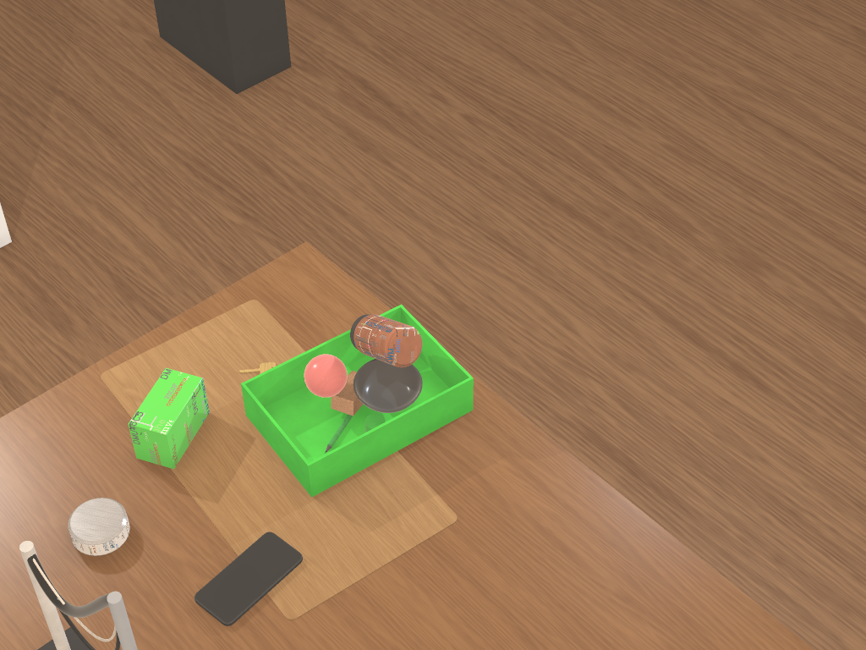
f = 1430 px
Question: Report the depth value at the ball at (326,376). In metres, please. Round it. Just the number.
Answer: 2.2

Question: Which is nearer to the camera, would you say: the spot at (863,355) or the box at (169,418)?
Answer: box at (169,418)

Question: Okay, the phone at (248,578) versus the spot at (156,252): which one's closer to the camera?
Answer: phone at (248,578)

